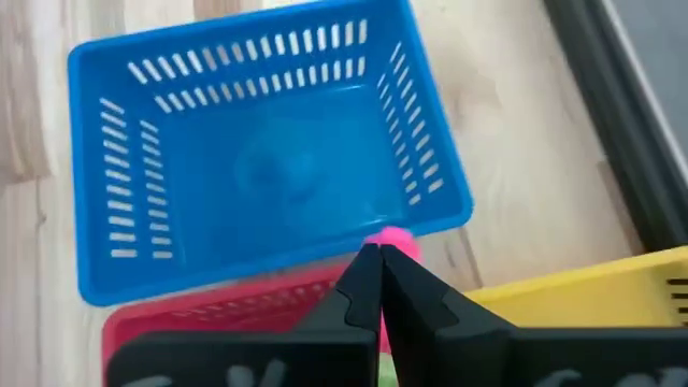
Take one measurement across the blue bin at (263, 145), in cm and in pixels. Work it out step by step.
Physical size ≈ 15.0 cm
Edges: (74, 178), (438, 103)
Apparent size = √((438 − 74)² + (178 − 103)²) = 372 px
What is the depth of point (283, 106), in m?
0.20
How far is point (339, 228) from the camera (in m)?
0.19
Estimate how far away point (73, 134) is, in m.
0.14
